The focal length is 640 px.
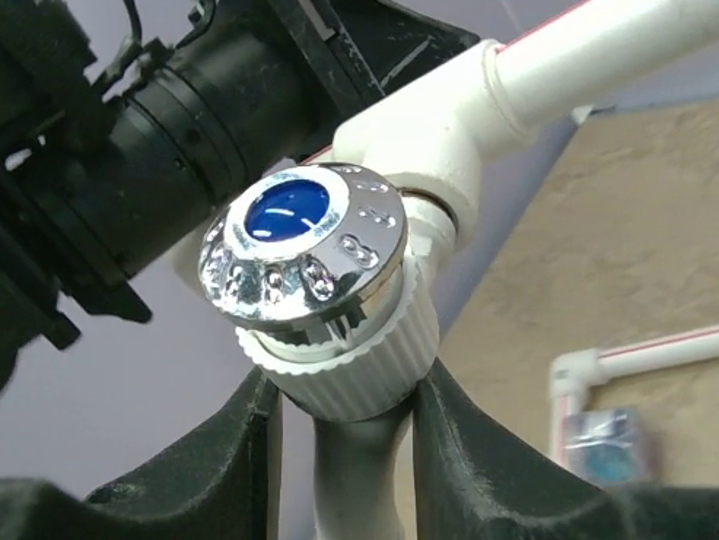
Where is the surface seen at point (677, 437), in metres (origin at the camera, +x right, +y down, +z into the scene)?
(0.247, 0.130, 0.485)

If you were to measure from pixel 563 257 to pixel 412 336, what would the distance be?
63.6 centimetres

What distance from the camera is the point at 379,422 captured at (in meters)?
0.121

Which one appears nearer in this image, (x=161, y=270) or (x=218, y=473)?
(x=218, y=473)

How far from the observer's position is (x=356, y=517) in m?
0.128

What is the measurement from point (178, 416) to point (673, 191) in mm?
554

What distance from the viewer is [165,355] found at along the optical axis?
1.974 feet

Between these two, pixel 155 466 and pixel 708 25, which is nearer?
pixel 155 466

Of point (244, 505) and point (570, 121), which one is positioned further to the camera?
point (570, 121)

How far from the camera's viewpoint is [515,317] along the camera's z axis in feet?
2.276

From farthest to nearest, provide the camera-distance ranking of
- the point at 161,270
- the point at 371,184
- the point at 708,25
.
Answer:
the point at 161,270 → the point at 708,25 → the point at 371,184

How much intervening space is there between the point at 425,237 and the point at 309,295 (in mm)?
79

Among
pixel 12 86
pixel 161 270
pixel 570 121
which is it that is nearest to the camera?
pixel 12 86

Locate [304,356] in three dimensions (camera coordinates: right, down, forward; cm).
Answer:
(-0.9, 1.4, 10.5)

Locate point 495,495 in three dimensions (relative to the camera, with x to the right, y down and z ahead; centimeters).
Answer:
(1.6, 2.6, 7.2)

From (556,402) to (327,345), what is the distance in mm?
485

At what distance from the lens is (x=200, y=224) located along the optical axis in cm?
24.1

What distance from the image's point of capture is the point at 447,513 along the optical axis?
0.313ft

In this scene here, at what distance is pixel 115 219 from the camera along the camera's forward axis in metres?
0.216

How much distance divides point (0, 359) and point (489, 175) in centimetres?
71.1

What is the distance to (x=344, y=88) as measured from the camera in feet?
0.789

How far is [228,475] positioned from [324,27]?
0.643ft

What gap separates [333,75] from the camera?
0.781ft
